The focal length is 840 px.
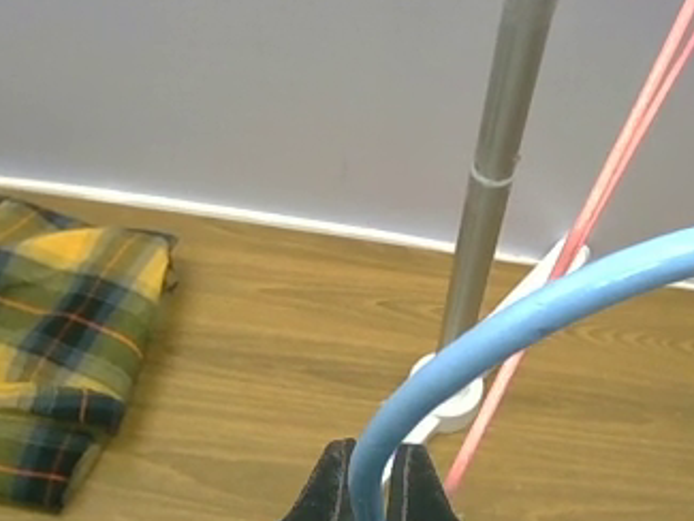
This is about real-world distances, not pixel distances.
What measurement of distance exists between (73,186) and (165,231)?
104 millimetres

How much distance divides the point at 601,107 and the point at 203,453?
387 millimetres

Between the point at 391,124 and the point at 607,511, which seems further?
the point at 391,124

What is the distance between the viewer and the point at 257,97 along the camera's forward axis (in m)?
0.674

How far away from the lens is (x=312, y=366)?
26.31 inches

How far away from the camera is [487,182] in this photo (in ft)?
1.435

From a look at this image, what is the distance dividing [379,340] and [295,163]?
16.4 centimetres

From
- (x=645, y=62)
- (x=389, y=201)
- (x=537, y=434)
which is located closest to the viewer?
(x=645, y=62)

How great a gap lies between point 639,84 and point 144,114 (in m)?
0.388

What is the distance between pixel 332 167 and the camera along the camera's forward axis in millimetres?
714

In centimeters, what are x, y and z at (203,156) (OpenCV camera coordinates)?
(-12.0, -8.6, 73.5)

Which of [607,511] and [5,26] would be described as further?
[5,26]

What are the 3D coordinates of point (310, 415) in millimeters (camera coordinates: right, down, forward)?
(-27, 119, 640)

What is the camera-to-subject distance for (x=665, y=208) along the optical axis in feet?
2.191

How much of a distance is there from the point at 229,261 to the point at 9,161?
0.226 m

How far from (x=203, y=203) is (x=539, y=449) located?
1.212 ft

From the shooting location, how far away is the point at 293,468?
2.011 ft

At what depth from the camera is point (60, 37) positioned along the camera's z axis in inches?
26.31

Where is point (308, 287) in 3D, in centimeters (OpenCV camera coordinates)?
(-3.1, 2.4, 71.8)

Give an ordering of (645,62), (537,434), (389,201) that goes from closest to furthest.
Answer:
(645,62), (537,434), (389,201)

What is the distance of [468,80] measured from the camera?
619 mm

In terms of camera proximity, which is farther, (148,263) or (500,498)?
(148,263)

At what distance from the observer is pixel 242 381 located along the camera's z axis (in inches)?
26.01
